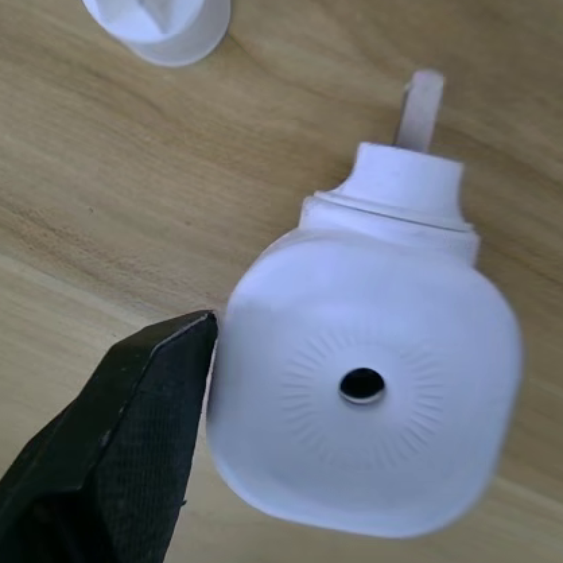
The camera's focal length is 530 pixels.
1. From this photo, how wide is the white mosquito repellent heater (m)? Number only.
0.048
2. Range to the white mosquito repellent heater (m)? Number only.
0.091
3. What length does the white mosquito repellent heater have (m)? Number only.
0.079
